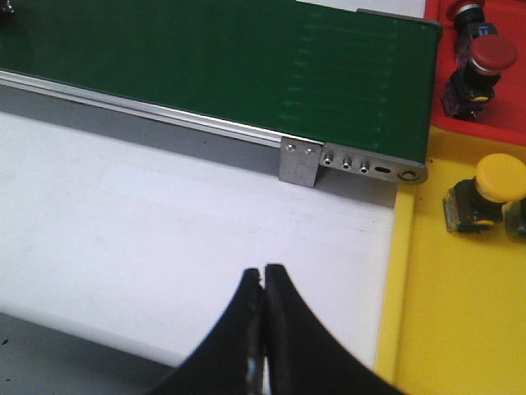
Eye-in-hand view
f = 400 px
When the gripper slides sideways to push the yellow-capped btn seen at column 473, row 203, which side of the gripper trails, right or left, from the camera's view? left
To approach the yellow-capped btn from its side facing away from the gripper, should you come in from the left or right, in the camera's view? right
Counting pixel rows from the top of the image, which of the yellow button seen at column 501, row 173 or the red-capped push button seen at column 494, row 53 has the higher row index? the yellow button
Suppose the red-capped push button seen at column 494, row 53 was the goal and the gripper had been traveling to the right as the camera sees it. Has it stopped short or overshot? stopped short
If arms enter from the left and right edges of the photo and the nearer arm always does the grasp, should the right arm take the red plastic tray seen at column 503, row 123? yes
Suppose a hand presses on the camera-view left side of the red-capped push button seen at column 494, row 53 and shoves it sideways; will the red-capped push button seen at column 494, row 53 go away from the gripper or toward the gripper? away from the gripper
